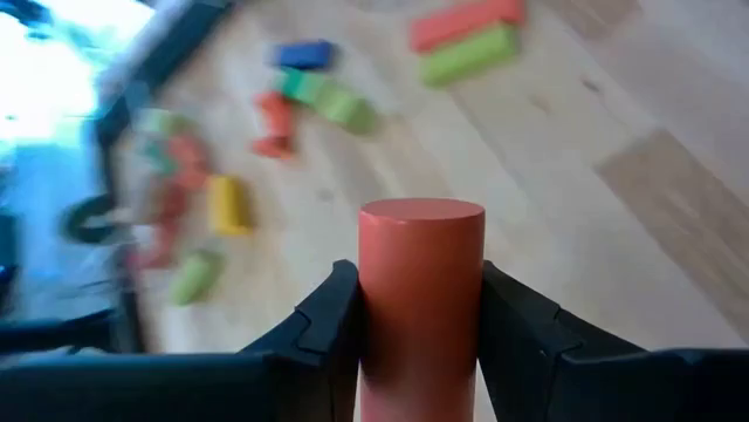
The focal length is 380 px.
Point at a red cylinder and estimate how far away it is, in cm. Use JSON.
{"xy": [419, 233], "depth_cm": 7.7}
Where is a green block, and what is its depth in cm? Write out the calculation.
Position in the image: (487, 48)
Edge pixels: (422, 75), (515, 37)
Size in pixels = √((515 - 422)² + (75 - 37)²) = 100 px
Physical size ≈ 7.6 cm
Distance from the camera = focal length · physical size / size in pixels = 380 · 7.6 / 100 = 28.9 cm
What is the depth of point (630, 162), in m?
0.239
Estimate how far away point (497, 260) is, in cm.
26.9
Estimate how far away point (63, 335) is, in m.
0.460
